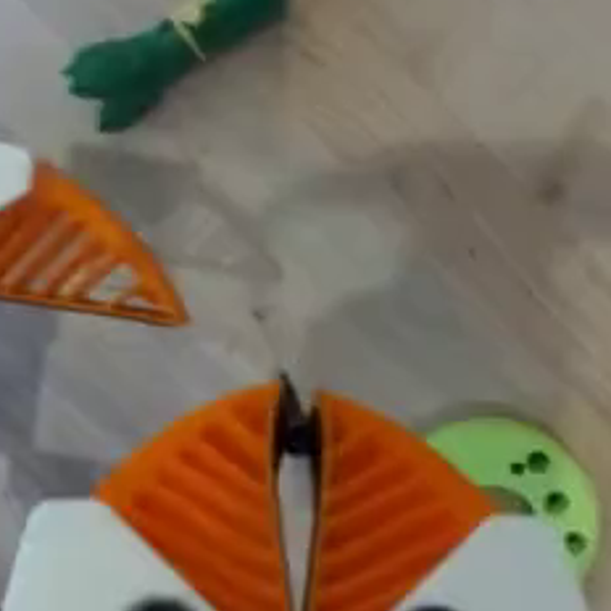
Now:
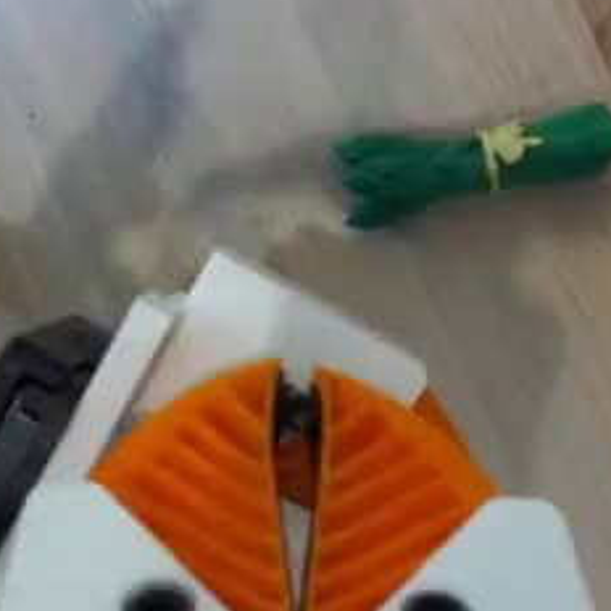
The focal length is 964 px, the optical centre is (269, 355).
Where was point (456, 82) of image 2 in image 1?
out of view
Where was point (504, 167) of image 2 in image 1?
[195, 31]
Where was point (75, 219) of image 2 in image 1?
out of view
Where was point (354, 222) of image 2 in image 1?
[106, 127]
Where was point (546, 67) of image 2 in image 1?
out of view
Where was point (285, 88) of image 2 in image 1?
[11, 37]
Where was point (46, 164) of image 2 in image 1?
out of view
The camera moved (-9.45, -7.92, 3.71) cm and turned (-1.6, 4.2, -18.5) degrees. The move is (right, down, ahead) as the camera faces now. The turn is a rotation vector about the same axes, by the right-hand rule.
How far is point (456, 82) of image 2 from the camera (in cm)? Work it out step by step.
Same point in image 1: out of view, so can't triangulate
Depth by eye ≈ 35.5 cm
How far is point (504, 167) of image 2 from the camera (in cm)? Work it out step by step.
Same point in image 1: (195, 31)
Lens distortion: small
Without the rotation = (195, 31) rotated by (1.6, -4.2, 18.5) degrees = (237, -19)
Shift in x = 237 − 504 = -267 px
Pixels from centre = 237 − 269 = -32 px
Depth = (focal length × move right − pixels from centre × move ahead) / shift = (964 × (-9.45) − (-32) × 3.71) / (-267) = (-9109.8 − (-118.72)) / (-267) = -8991.08 / (-267) = 33.7 cm
